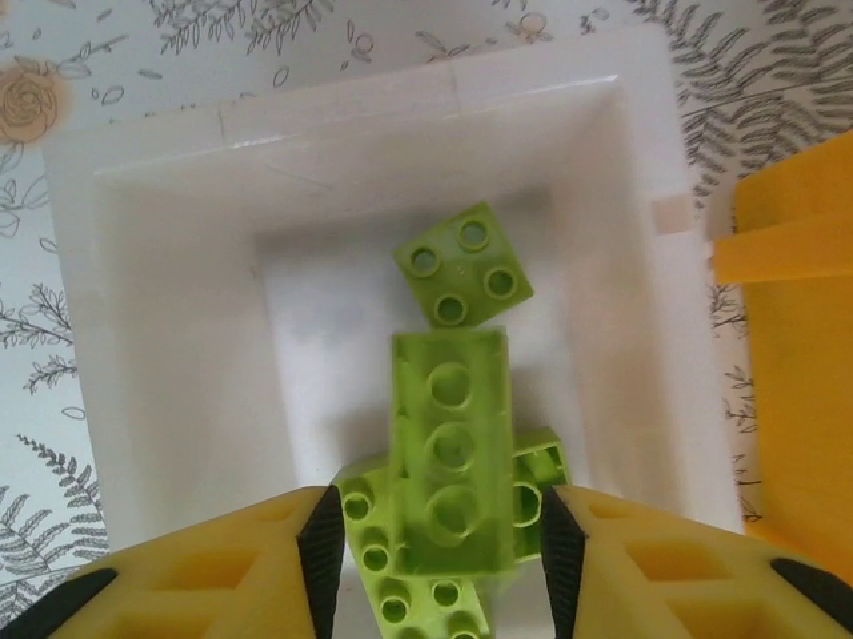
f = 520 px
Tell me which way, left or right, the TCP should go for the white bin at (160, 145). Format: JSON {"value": "left"}
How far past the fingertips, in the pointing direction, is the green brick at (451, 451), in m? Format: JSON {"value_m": 0.035}
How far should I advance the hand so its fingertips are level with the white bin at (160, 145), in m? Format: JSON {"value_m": 0.034}
